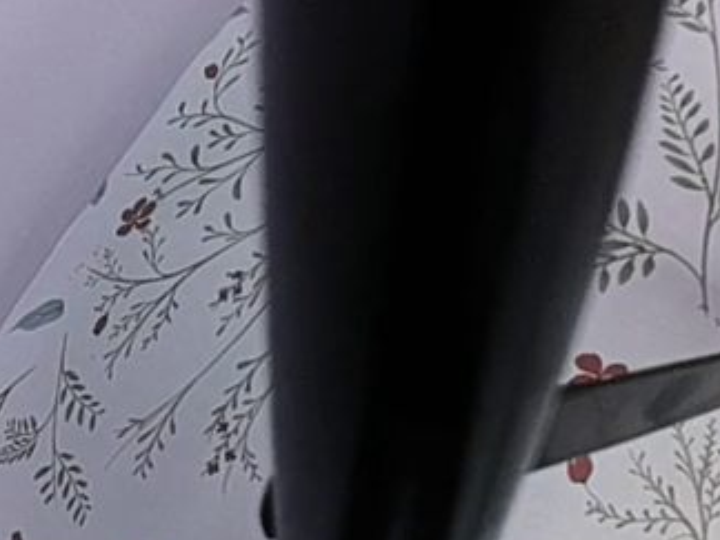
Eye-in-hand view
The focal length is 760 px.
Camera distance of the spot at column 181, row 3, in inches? Close to 13.6 inches.
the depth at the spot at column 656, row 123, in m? Depth: 0.224 meters.
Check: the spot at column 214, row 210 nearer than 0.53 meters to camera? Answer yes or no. yes
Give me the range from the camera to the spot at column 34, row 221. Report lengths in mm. That's 314 millimeters.
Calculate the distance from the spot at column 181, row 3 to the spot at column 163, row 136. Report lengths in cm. Roughly 7.6 centimeters.
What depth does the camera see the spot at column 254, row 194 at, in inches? The spot at column 254, row 194 sits about 10.9 inches away.
